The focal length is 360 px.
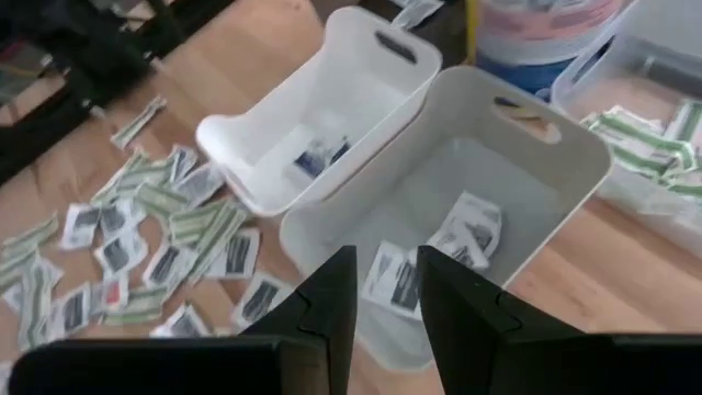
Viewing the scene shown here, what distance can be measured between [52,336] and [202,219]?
0.19 metres

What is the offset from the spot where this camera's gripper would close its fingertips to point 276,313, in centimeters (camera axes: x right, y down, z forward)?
(-2.5, 0.3, -4.4)

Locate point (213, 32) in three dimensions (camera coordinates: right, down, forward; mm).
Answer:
(-215, -245, 525)

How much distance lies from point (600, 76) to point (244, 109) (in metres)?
0.38

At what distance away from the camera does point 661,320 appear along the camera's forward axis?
23.6 cm

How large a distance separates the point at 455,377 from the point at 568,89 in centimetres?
27.5

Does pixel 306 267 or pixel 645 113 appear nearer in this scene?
pixel 306 267

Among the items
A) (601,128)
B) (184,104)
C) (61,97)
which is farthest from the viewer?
(61,97)

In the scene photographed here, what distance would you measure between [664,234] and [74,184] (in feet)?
2.04

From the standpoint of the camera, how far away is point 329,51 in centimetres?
36.0

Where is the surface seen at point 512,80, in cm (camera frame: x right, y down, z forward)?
(12.6, -9.5, 28.8)

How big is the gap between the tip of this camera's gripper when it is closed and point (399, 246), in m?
0.20

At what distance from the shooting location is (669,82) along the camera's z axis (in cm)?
29.8

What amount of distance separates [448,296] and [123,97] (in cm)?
58.5

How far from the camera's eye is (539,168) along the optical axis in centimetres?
28.4

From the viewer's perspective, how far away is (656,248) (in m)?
0.26

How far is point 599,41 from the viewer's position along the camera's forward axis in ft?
0.84

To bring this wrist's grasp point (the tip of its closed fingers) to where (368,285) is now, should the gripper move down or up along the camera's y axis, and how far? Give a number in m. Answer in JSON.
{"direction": "down", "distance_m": 0.054}

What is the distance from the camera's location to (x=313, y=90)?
0.38 metres

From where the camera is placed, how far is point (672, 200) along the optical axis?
250 mm

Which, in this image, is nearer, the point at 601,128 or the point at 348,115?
the point at 601,128

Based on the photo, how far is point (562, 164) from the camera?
0.26 meters

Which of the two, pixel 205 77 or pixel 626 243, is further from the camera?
pixel 205 77

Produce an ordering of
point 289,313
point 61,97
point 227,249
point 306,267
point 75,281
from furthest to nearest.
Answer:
point 61,97 > point 75,281 > point 227,249 > point 306,267 > point 289,313

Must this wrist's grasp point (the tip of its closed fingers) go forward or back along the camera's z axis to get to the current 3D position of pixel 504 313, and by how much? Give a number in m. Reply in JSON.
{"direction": "back", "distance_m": 0.045}

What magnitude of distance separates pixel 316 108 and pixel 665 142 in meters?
0.31

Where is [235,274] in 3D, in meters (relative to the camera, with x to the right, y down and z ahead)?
(-0.115, 0.073, 0.333)
